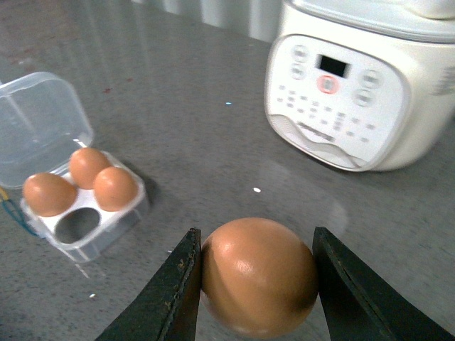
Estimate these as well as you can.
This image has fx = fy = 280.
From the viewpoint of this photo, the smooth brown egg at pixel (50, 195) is 27.2 cm away.
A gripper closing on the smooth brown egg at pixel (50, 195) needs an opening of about 4.5 cm.
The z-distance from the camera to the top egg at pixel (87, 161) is 29.5 cm.
